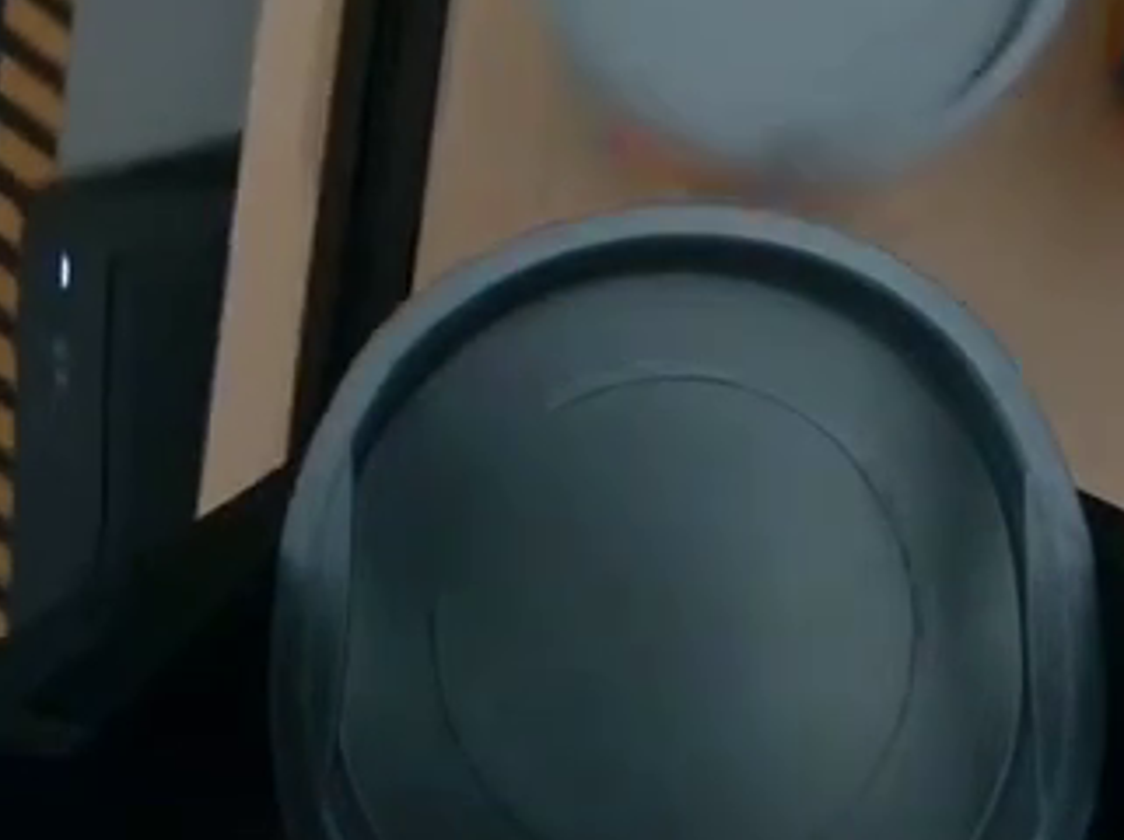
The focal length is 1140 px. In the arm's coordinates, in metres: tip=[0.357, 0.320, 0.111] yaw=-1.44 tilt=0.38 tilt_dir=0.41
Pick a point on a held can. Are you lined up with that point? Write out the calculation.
Held can: at (660, 575)
Going straight down, the gripper lands at: (687, 522)
Gap right in the picture ~ -0.001 m
Gap up in the picture ~ -0.001 m
Picture right, in the arm's axes = (cos(yaw), sin(yaw)) = (cos(-1.44), sin(-1.44)) = (0.130, -0.991)
Picture up, in the arm's axes = (-sin(yaw), cos(yaw)) = (0.991, 0.130)
Move = gap right * picture right + gap up * picture up = -0.001 * (0.130, -0.991) + (-0.001) * (0.991, 0.130) = (-0.001, 0.001) m
Goal = tip + move = (0.357, 0.320) + (-0.001, 0.001) = (0.356, 0.321) m
Distance to move = sqrt((-0.001)**2 + 0.001**2) = 0.001 m
Lined up (within 0.02 m)? 0.001 < 0.02, so yes
